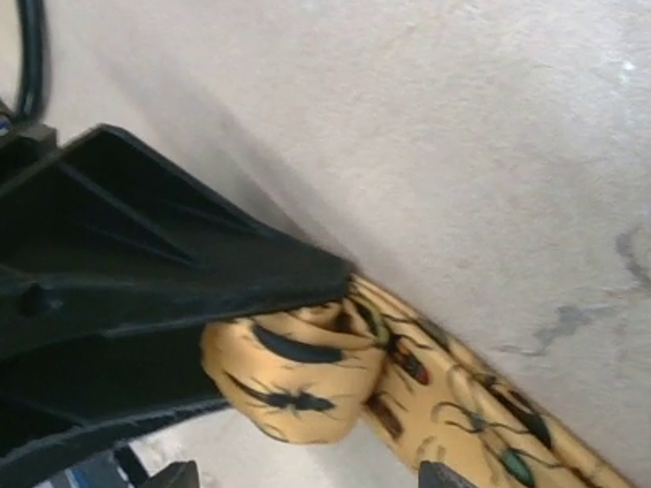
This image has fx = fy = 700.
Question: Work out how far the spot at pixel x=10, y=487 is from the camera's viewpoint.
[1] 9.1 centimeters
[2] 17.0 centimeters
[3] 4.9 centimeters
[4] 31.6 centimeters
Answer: 2

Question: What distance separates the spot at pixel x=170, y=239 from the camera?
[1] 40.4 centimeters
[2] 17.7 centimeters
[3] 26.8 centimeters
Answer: 2

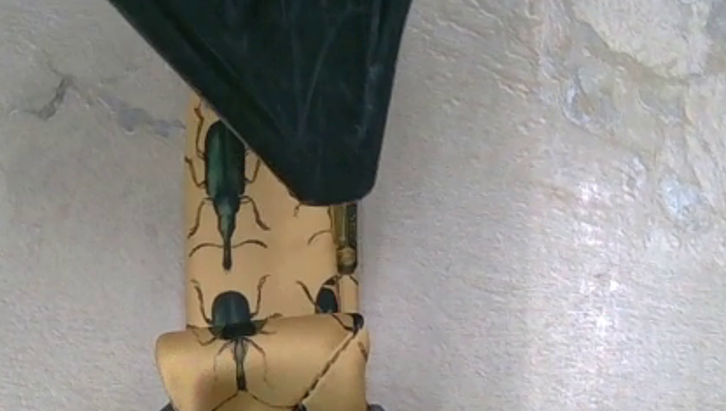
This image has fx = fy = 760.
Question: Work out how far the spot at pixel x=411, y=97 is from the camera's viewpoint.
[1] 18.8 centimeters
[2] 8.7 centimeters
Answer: 1

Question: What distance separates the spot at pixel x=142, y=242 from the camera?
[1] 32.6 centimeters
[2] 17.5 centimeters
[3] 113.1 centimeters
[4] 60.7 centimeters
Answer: 2

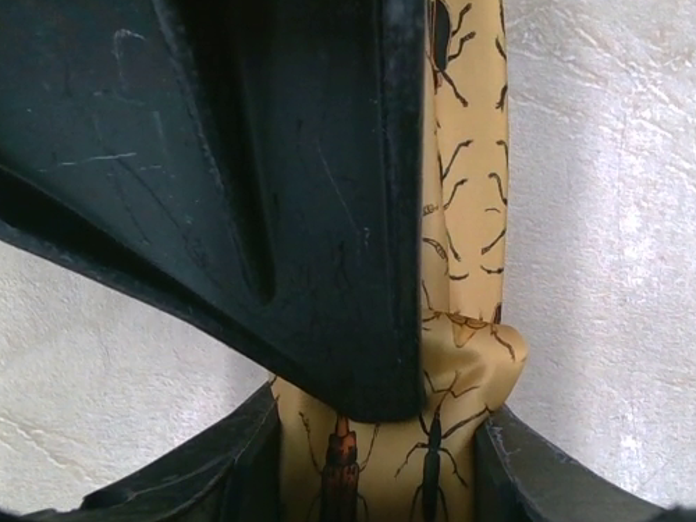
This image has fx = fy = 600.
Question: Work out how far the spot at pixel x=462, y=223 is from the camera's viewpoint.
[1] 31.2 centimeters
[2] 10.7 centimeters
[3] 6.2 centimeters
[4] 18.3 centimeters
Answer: 2

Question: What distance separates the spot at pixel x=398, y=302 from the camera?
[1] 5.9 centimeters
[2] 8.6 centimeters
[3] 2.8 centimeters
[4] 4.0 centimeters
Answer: 2

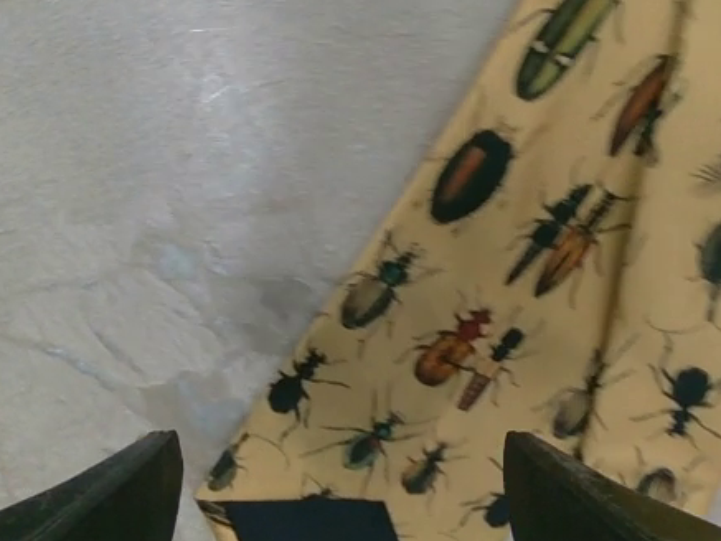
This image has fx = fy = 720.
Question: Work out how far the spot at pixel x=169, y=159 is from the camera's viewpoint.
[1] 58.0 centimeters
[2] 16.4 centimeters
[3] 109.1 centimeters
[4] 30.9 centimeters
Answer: 2

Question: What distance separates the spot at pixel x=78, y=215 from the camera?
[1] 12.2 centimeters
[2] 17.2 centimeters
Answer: 2

